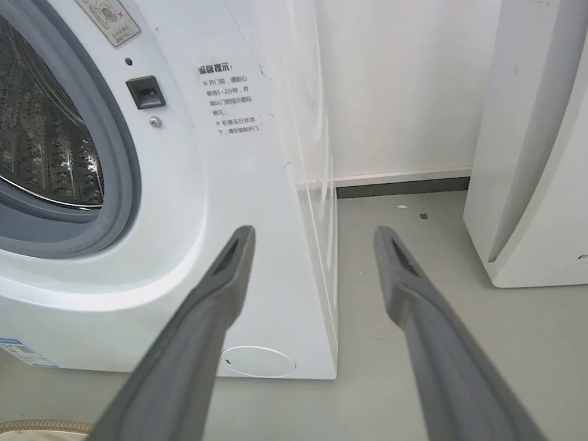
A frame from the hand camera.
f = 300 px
(1) Order the spot at pixel column 274, row 278 and the spot at pixel column 357, row 81 by distance to the camera: which is closest?
Solution: The spot at pixel column 274, row 278.
(2) Which of the spot at pixel column 435, row 418 and the spot at pixel column 158, row 307 is the camera farther from?
Solution: The spot at pixel column 158, row 307.
(3) What depth would a depth sensor at the camera report for the spot at pixel column 205, row 380 (metres)?
Solution: 0.068 metres.
(4) How far from the camera would you say the spot at pixel column 543, row 313 is (metres)?
Solution: 0.517 metres.
(5) Estimate depth: the spot at pixel column 45, row 92. I need it in metres.
Solution: 0.600 metres.
(6) what's the real distance the spot at pixel column 435, row 418 to the spot at pixel column 357, row 81
I need it in metres.
Solution: 0.717 metres.
